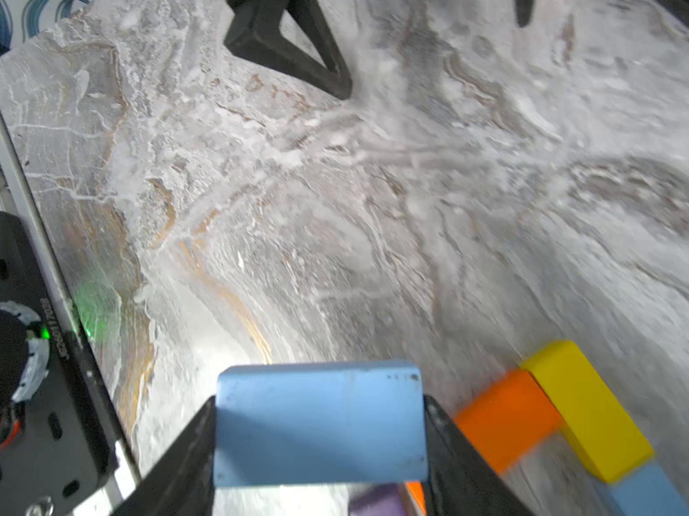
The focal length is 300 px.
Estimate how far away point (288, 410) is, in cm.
8.6
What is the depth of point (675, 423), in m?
0.173
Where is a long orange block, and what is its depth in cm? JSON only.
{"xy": [511, 417], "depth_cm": 16.4}
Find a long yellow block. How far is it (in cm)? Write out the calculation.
Position in the image: (609, 443)
Edges: (562, 427), (612, 392)
Apparent size = sqrt((612 - 562)^2 + (427 - 392)^2) = 61 px
Physical size ≈ 3.3 cm
Depth = focal length * physical size / apparent size = 300 * 3.3 / 61 = 16.2 cm
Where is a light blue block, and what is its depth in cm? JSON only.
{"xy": [311, 422], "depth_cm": 8.5}
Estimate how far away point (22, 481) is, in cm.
17.5
